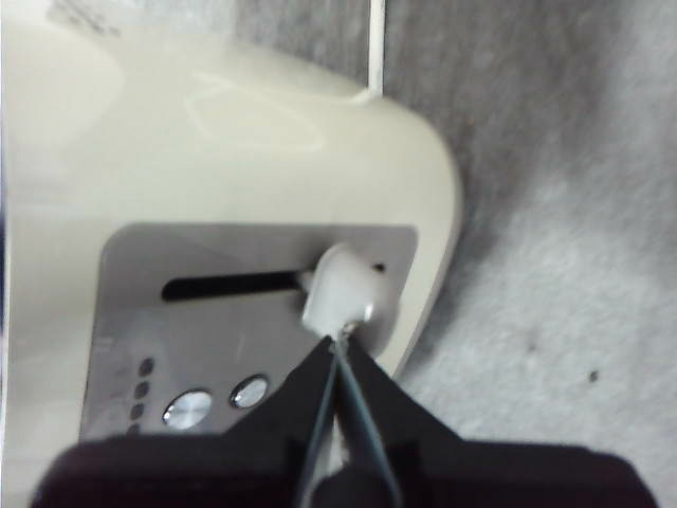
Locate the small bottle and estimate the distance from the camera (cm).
I don't see the small bottle anywhere in the frame.
Give a pixel on the pale lever knob, and its distance along the optical axis in cm.
(341,291), 13.5 cm
which is deeper point (309,57) or point (218,26)
Reply in plain English.
Point (218,26) is farther.
